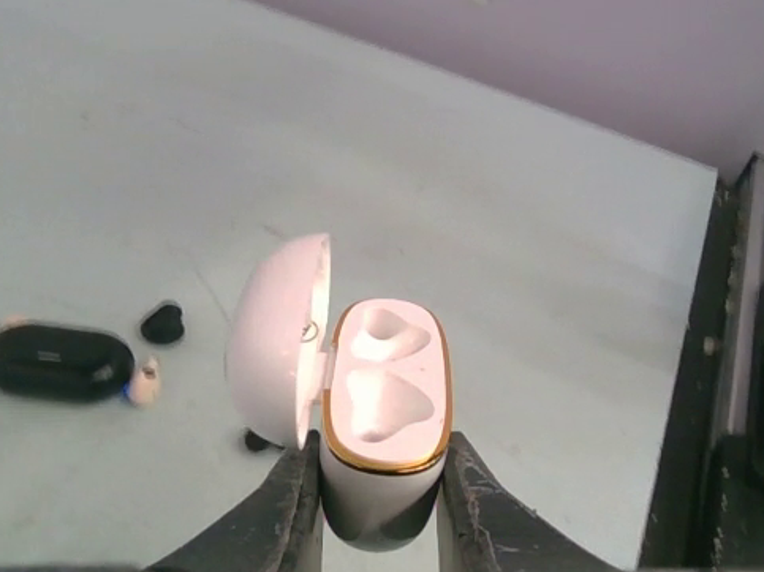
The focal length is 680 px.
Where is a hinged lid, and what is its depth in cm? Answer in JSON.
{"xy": [276, 334], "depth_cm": 10.8}
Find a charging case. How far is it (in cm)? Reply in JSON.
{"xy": [374, 370], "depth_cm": 12.6}
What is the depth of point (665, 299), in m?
0.46
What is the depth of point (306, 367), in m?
0.11
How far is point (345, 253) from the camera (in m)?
0.44
